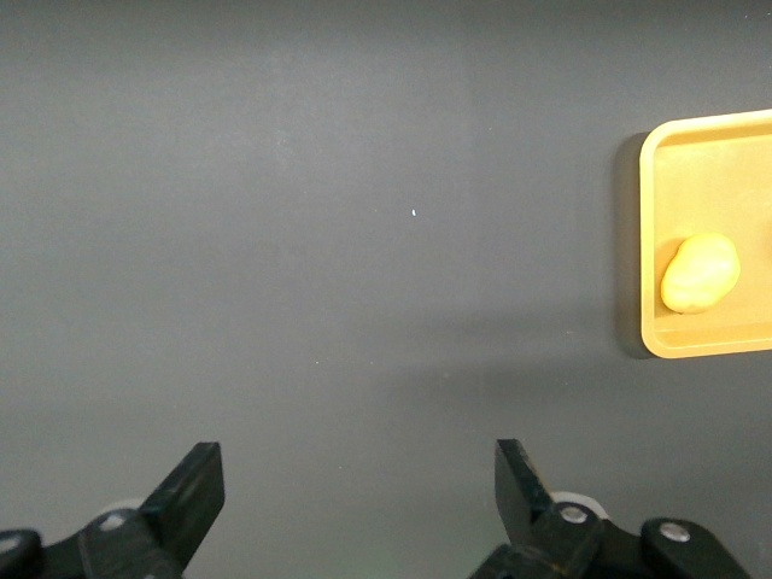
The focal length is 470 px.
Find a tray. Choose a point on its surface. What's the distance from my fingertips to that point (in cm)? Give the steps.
Where the fingertips would meet: at (360, 471), depth: about 16.4 cm
Tray: at (706, 168), depth: about 51.7 cm
Forward = object depth - fingertip depth = 51.7 - 16.4 = 35.3 cm
Right of the fingertips: about 36.4 cm
Down from the fingertips: about -20.4 cm
Straight-line distance = sqrt(forward^2 + right^2 + down^2) = sqrt(35.3^2 + 36.4^2 + (-20.4)^2) = 54.7 cm
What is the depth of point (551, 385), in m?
0.573
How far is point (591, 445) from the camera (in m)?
0.587
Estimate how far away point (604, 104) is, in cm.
51.1
